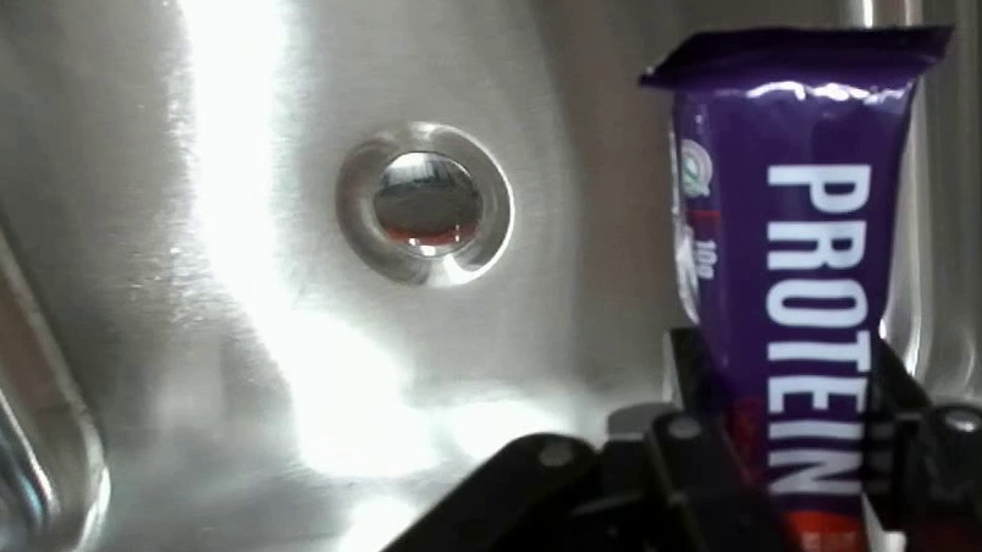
Measured from the camera, the drain at pixel [421, 181] is 34.9 cm away.
Side to side, the width of the drain at pixel [421, 181] is about 6.9 cm.
